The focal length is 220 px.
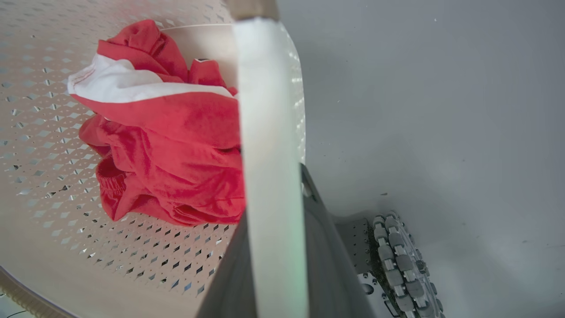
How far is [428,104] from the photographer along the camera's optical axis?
0.333 metres

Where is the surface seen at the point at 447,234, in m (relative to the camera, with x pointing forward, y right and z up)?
(0.377, 0.296, -0.140)

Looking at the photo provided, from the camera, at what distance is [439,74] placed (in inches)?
12.87

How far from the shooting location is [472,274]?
1.260ft

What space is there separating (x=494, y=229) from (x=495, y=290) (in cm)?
14.9

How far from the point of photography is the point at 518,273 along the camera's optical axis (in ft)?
1.188

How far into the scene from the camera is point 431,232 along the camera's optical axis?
384 mm

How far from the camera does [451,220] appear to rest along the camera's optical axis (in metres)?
0.368

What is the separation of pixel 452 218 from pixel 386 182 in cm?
12.7

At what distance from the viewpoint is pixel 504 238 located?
350 mm

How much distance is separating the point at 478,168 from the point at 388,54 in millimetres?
228

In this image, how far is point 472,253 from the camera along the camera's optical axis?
14.70 inches

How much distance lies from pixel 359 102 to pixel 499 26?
0.735 ft

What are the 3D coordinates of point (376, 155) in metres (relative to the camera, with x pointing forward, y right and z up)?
(0.374, 0.165, 0.002)

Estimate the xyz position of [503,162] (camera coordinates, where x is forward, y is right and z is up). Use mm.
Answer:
(320, 342, -10)

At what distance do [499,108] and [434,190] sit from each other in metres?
0.154

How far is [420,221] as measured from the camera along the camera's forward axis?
38.4cm

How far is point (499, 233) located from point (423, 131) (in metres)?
0.223
